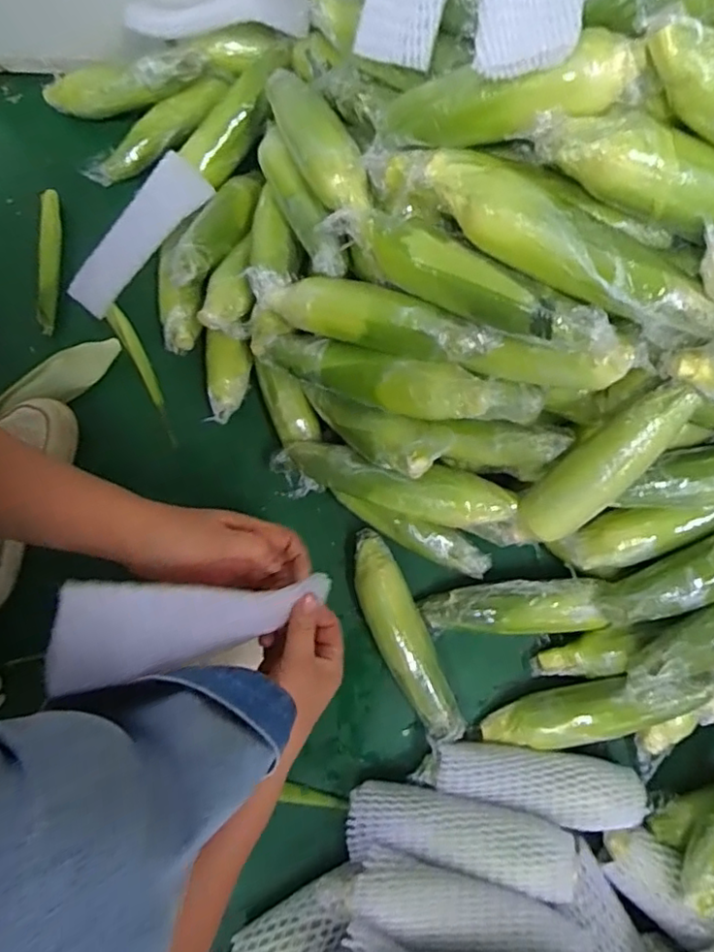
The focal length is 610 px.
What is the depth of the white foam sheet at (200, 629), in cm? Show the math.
Endpoints: (47, 643), (330, 586)
Physical size ~ 21.6 cm
Size in the image = sqrt((330 - 47)**2 + (643 - 586)**2) = 289 px
Depth = focal length * physical size / size in the image = 610 * 21.6 / 289 = 45.6 cm
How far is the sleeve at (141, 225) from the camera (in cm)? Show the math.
Endpoints: (194, 168), (77, 302)
Physical size ~ 21.7 cm
Size in the image = sqrt((194 - 77)**2 + (302 - 168)**2) = 178 px
Depth = focal length * physical size / size in the image = 610 * 21.7 / 178 = 74.4 cm
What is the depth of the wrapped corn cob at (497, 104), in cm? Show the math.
Endpoints: (384, 134), (643, 53)
Physical size ~ 21.3 cm
Size in the image = sqrt((643 - 384)**2 + (134 - 53)**2) = 271 px
Depth = focal length * physical size / size in the image = 610 * 21.3 / 271 = 47.9 cm
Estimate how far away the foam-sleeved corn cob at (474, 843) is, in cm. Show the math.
Endpoints: (346, 817), (576, 866)
Physical size ~ 22.8 cm
Size in the image = sqrt((576 - 346)**2 + (866 - 817)**2) = 235 px
Depth = focal length * physical size / size in the image = 610 * 22.8 / 235 = 59.2 cm
